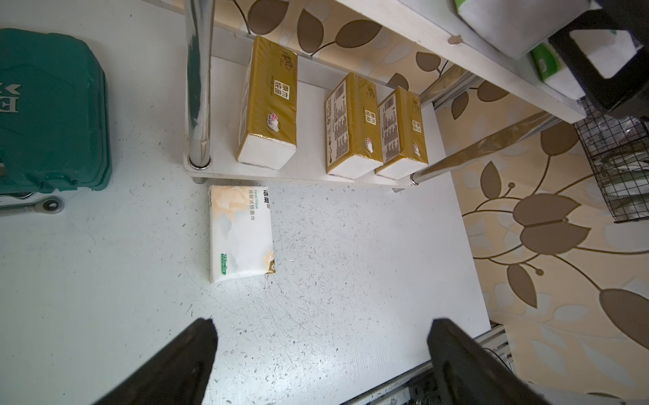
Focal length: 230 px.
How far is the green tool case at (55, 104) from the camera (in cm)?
27.9
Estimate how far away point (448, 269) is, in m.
0.617
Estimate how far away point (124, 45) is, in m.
0.380
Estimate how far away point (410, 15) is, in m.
0.147
